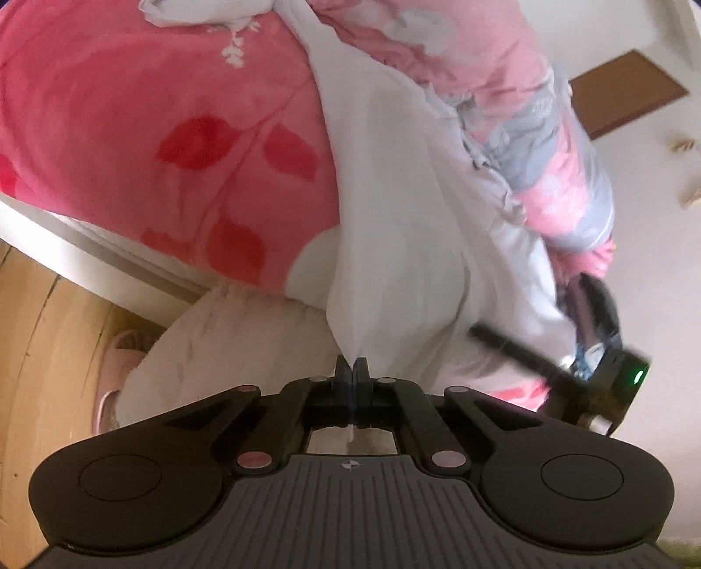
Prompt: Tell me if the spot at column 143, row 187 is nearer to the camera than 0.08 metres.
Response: no

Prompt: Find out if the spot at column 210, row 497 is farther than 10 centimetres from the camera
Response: no

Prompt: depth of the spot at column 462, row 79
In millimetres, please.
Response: I'd estimate 456 millimetres.

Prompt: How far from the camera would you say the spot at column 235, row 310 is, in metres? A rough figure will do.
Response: Its depth is about 0.26 metres.

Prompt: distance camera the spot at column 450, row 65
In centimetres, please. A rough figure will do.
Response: Approximately 43 centimetres.

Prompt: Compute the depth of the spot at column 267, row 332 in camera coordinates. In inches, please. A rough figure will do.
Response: Roughly 9 inches from the viewpoint.

